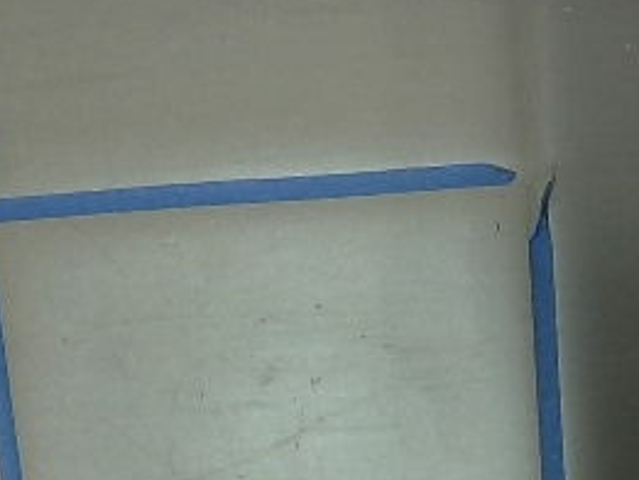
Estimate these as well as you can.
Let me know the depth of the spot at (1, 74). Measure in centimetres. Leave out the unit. 51.4
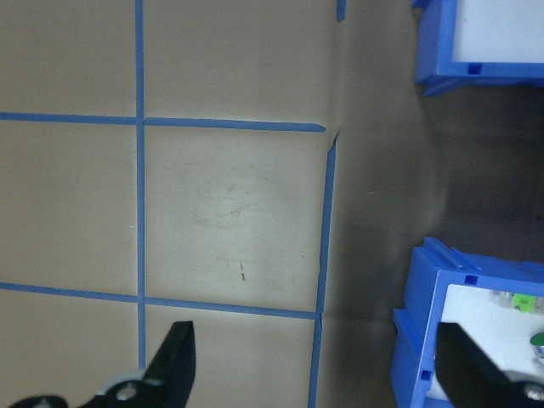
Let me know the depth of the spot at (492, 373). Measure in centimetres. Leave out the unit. 10.6
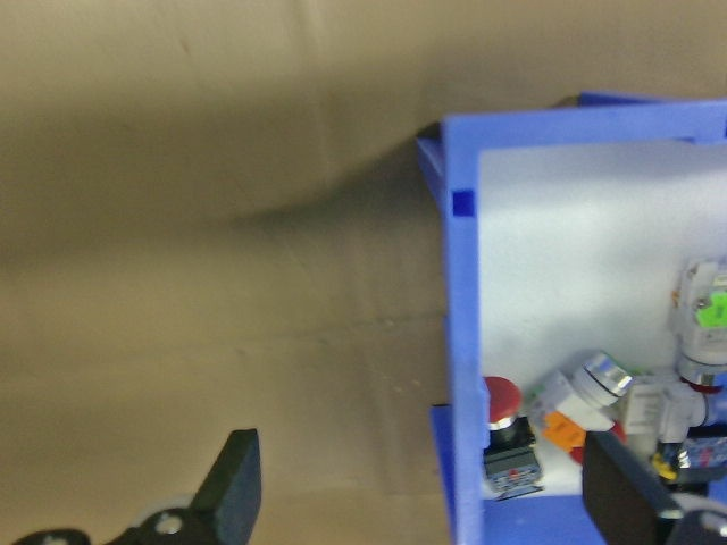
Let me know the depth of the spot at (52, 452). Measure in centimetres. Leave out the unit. 40.7
